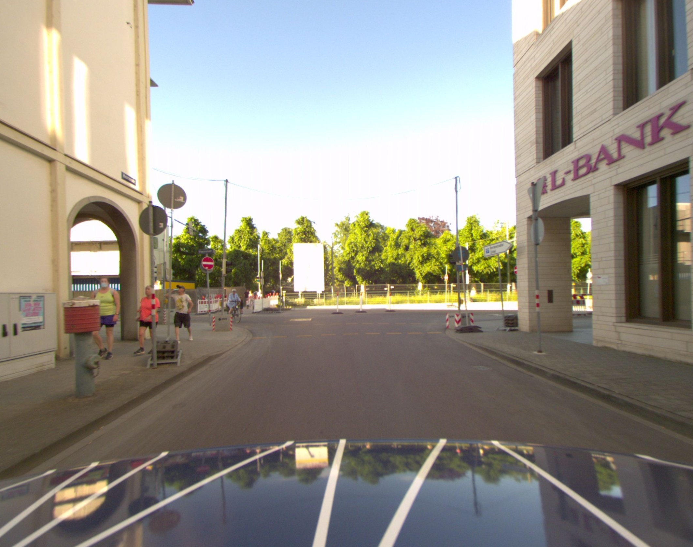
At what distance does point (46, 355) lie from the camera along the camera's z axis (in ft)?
17.1

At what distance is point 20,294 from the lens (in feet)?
17.6

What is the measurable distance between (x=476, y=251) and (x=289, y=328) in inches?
1173

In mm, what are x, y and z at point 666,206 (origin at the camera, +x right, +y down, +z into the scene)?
(6119, -1276, 5832)

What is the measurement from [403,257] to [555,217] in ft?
112

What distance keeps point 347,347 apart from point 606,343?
611 centimetres

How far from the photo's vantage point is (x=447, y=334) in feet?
34.5

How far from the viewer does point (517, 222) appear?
9895 mm

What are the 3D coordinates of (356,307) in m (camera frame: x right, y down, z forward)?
(0.89, 3.23, 27.56)

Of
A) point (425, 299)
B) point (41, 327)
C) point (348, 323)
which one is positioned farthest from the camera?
point (425, 299)

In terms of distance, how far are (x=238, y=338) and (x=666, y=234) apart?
11.4 m

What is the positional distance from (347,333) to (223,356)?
15.8 ft

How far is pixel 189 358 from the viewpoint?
23.3 feet

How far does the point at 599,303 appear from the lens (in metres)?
6.89

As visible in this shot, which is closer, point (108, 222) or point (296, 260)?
point (108, 222)

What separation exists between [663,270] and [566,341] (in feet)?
12.6

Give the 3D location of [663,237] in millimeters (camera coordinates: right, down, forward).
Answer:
(6080, -670, 5804)

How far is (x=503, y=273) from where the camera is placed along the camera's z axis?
44.3 metres

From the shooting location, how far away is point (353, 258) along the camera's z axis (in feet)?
114

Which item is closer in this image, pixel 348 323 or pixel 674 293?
pixel 674 293

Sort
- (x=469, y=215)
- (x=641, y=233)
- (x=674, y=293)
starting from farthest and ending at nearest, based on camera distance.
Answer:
(x=469, y=215) → (x=641, y=233) → (x=674, y=293)

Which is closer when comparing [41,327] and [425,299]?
[41,327]

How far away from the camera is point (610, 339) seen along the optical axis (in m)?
6.57
